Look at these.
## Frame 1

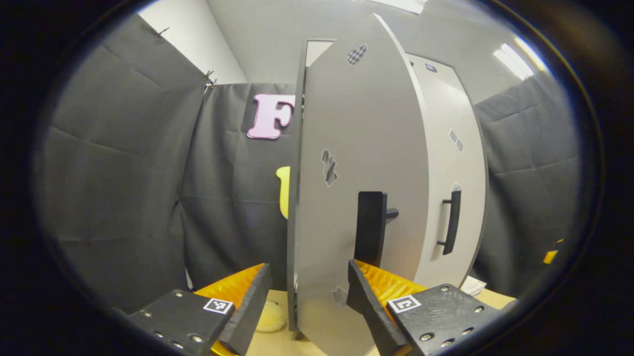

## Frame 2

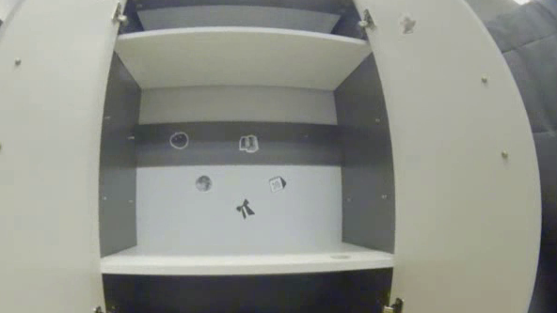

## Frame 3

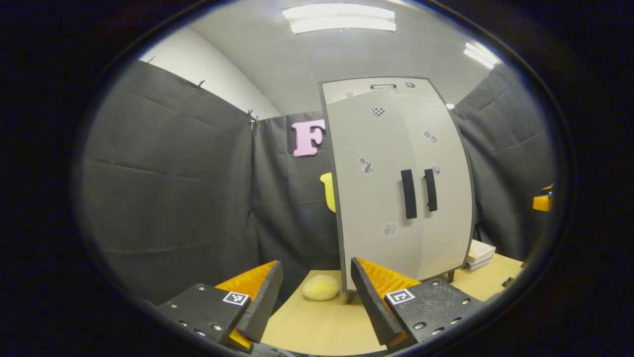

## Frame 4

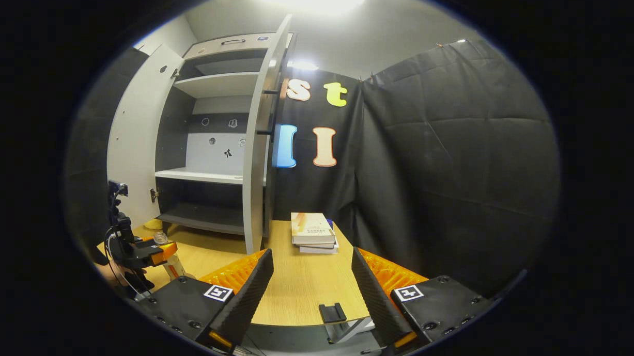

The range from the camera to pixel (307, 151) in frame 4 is 1.056 m.
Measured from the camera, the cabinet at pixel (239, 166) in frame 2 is 0.729 m away.
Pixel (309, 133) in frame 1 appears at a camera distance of 0.352 m.
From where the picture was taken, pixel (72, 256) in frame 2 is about 0.283 m away.
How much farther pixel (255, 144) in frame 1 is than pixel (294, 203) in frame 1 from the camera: 0.520 m.
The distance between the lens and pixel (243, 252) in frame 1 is 0.763 m.
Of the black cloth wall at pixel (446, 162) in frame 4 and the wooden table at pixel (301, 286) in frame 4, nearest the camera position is the wooden table.
